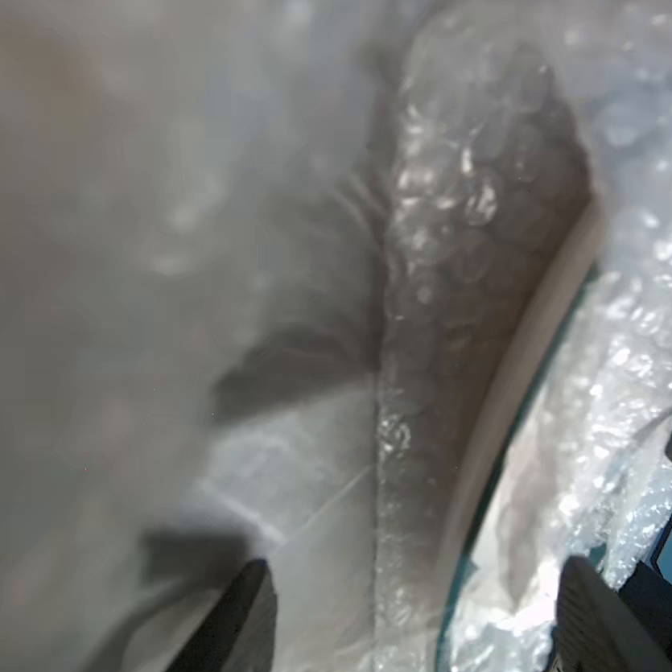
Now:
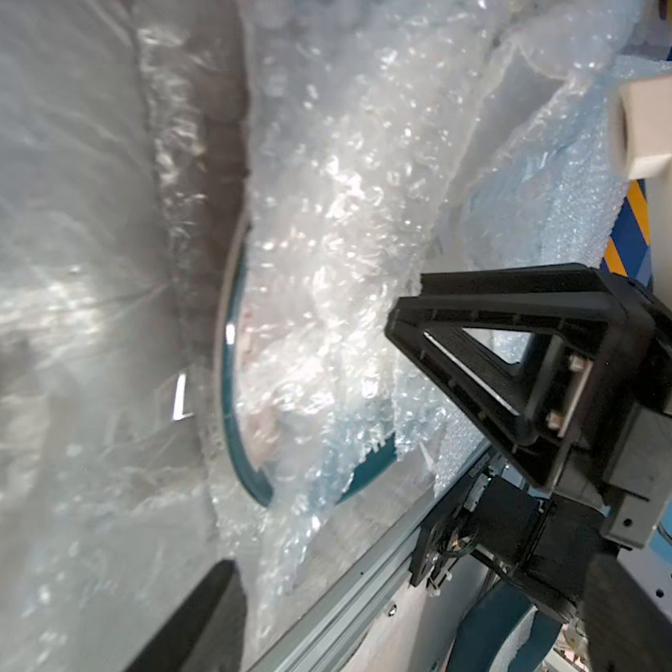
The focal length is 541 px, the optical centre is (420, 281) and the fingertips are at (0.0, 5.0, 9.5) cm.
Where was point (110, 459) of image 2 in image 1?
[288, 663]
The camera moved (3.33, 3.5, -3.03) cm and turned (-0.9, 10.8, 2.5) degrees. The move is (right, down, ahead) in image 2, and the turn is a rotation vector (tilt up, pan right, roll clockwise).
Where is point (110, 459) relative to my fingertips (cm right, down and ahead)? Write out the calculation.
Match in image 1: (288, 663)
Lens distortion: small
Without the rotation = (288, 663) rotated by (0.9, -10.8, -2.5) degrees = (194, 682)
Parallax in y = 682 - 459 = 223 px
Pixels from centre = 682 - 281 = 401 px
Depth = (focal length × move down - pixels from centre × move ahead) / parallax = (541 × 3.5 - 401 × (-3.03)) / 223 = (1893.5 - (-1215.03)) / 223 = 3108.53 / 223 = 13.9 cm
Right of the camera ≈ -7.9 cm
Down from the camera ≈ 4.3 cm
Offset = (right, down, depth) - fingertips = (-7.9, 4.3, 13.9) - (0.0, 5.0, 9.5) = (-7.9, -0.7, 4.4) cm
If I closed now, would that point be between the fingertips? no
